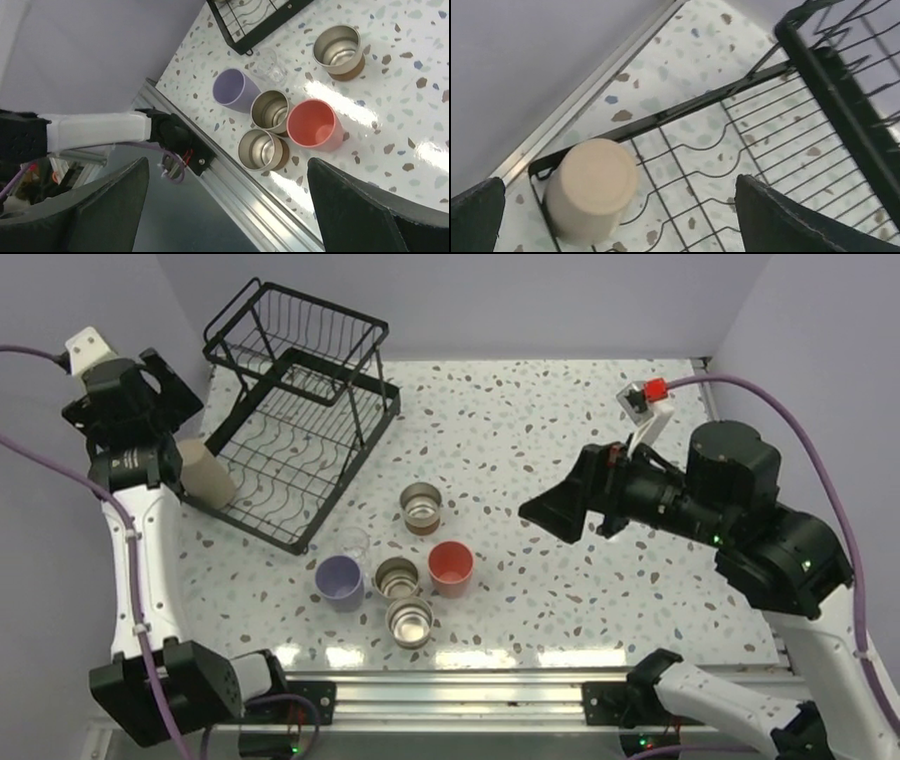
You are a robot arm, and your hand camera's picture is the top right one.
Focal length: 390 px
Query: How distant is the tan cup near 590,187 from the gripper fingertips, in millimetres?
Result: My estimate: 152 millimetres.
